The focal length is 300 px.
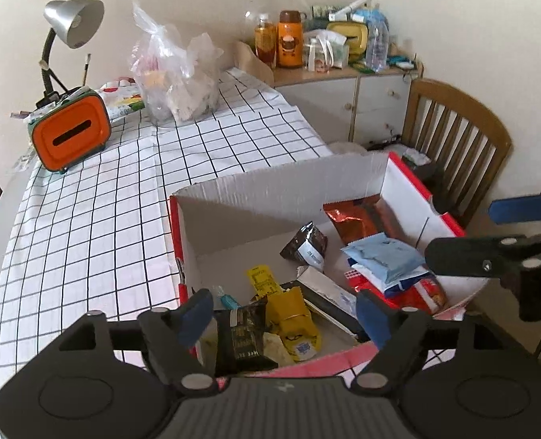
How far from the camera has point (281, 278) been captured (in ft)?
1.166

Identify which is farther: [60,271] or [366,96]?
[366,96]

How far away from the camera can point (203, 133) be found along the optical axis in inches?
24.29

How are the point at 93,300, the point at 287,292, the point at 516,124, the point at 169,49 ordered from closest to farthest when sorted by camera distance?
the point at 287,292 → the point at 93,300 → the point at 169,49 → the point at 516,124

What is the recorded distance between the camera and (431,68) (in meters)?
0.850

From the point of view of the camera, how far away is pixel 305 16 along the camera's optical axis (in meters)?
0.913

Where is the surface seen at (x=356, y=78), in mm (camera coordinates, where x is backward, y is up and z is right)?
(-833, 444, 264)

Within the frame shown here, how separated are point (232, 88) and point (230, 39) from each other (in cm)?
27.8

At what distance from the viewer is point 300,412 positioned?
0.050 meters

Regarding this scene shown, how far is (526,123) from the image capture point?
56.4 cm

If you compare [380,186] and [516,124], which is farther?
[516,124]

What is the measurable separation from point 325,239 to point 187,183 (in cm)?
26.4

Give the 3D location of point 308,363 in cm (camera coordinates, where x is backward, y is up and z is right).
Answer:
(-18.3, -9.7, 2.5)

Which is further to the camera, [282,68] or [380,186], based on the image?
[282,68]

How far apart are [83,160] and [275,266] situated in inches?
20.80

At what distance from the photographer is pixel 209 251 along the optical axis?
0.384 meters

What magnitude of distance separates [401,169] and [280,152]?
0.266m

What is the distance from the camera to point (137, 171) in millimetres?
536

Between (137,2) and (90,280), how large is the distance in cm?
63.1

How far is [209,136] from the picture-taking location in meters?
0.607

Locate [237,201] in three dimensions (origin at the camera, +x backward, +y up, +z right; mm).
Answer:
(-349, 21, -39)

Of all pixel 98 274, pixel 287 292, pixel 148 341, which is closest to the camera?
pixel 148 341

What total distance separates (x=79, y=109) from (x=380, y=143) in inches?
38.10
